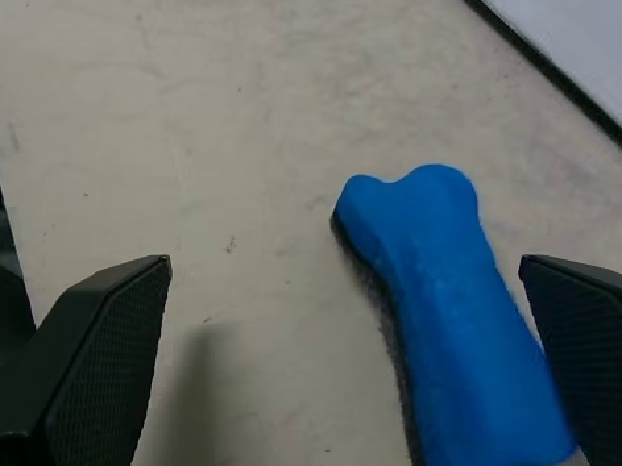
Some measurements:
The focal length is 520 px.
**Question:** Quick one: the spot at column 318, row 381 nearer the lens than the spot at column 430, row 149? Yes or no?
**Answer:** Yes.

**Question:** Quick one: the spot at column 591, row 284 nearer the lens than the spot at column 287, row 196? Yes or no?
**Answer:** Yes.

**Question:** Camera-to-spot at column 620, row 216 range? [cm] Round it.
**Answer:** 16 centimetres.

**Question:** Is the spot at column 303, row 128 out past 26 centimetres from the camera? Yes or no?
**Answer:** No.

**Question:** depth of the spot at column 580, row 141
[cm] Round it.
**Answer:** 18 centimetres.

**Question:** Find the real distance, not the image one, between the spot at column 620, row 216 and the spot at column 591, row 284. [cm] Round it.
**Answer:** 10 centimetres.

